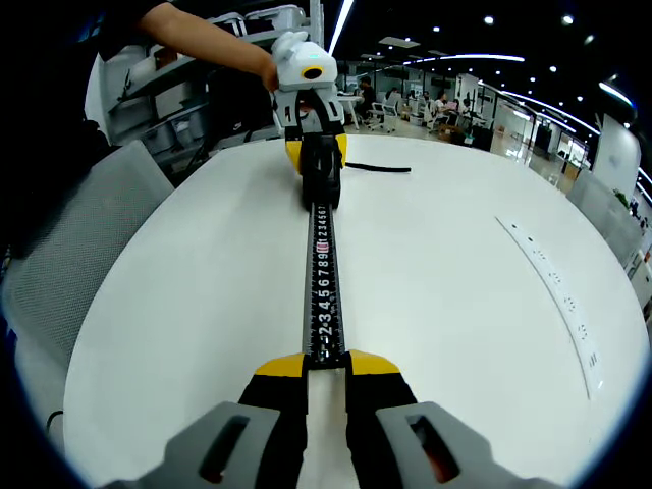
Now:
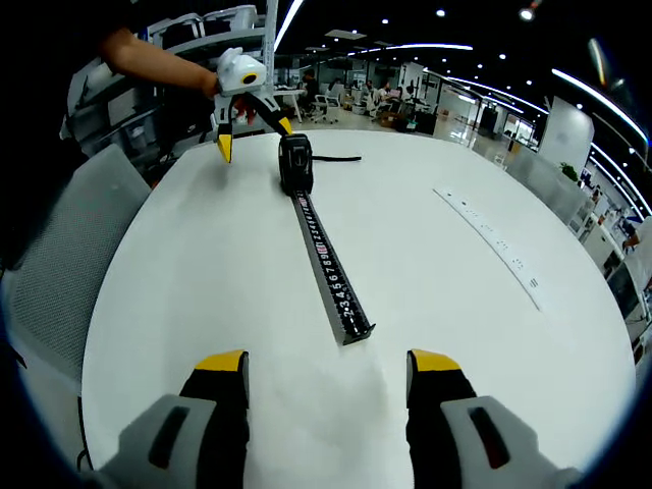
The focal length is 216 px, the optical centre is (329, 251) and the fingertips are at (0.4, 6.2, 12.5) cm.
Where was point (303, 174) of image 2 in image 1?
[327, 182]
